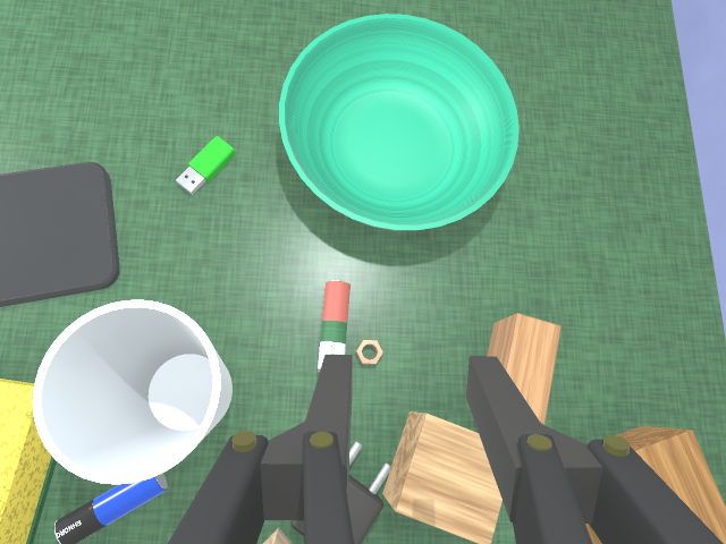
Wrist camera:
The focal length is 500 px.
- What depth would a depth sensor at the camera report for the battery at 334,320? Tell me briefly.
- Maybe 27.1 cm.
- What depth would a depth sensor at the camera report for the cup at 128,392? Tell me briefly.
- Maybe 24.2 cm.
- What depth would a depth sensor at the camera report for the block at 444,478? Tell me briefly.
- Maybe 22.7 cm.
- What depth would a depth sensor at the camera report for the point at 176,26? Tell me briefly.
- Maybe 32.4 cm.
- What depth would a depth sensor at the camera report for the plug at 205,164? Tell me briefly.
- Maybe 29.3 cm.
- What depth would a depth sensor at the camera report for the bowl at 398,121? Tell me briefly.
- Maybe 31.7 cm.
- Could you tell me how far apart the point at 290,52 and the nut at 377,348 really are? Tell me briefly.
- About 20.1 cm.
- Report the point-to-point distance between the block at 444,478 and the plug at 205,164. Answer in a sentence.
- I get 21.4 cm.
